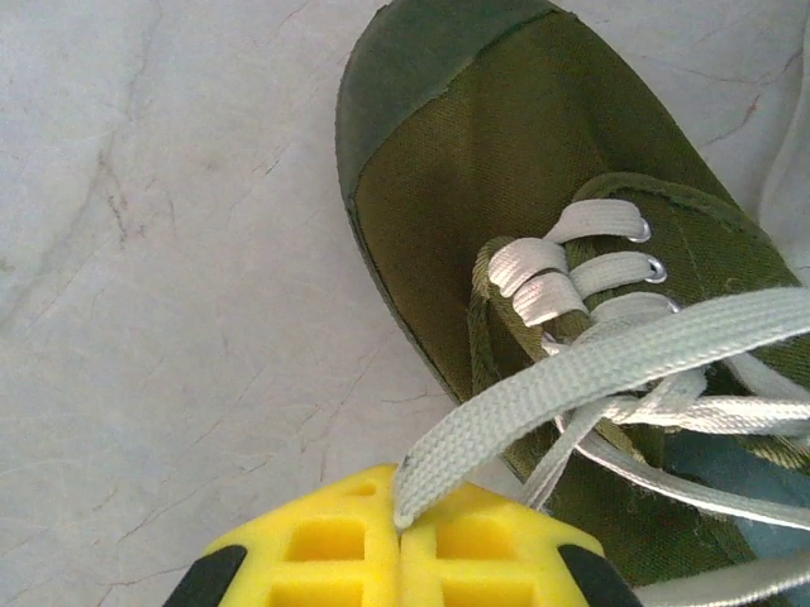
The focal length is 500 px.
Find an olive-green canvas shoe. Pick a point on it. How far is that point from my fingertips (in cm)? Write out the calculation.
Where the fingertips would meet: at (402, 493), depth ≈ 9.3 cm
Olive-green canvas shoe: at (538, 215), depth ≈ 13.2 cm
Forward = object depth - fingertip depth = 13.2 - 9.3 = 3.9 cm
Right of the fingertips ≈ 3.7 cm
Down from the fingertips ≈ -5.9 cm
Total distance = sqrt(forward^2 + right^2 + down^2) = sqrt(3.9^2 + 3.7^2 + (-5.9)^2) = 8.0 cm
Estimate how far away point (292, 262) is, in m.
0.192
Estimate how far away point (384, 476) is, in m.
0.084
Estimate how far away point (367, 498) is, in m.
0.076
